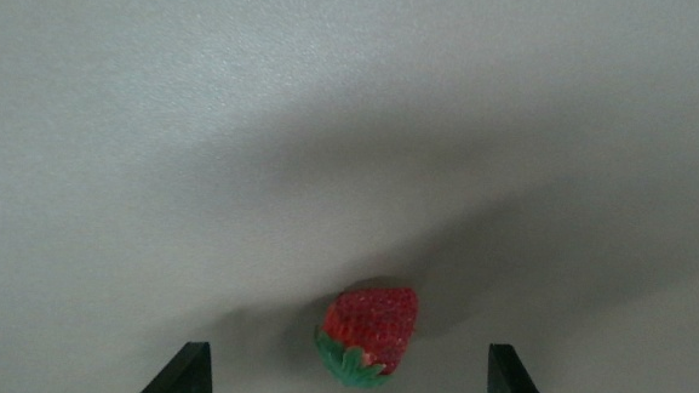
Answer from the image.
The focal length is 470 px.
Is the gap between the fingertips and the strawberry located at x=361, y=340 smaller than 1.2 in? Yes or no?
Yes.
